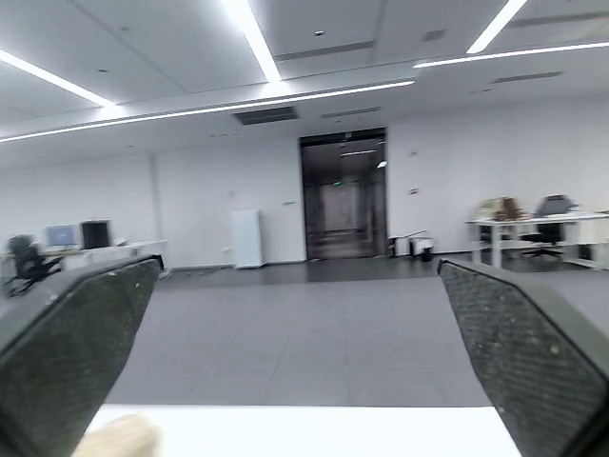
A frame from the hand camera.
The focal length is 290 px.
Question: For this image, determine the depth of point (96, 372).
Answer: 6.4cm

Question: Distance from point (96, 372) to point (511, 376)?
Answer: 9.1cm

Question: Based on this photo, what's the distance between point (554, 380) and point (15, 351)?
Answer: 9.1cm

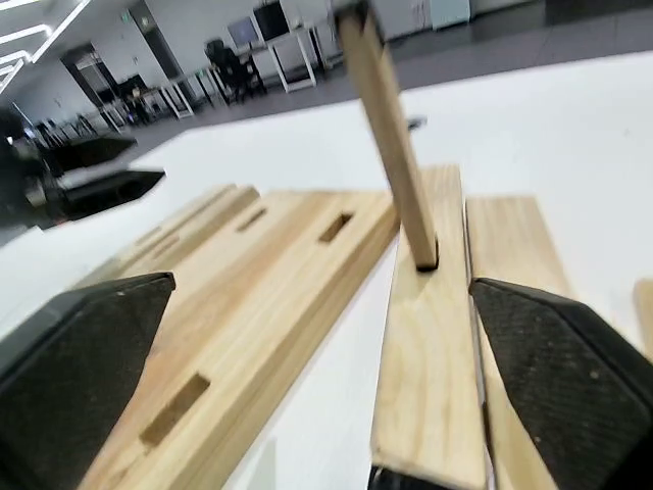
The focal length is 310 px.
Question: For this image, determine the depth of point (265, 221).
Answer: 24.9cm

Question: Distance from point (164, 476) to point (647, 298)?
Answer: 20.3cm

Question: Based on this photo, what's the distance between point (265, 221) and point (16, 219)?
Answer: 17.0cm

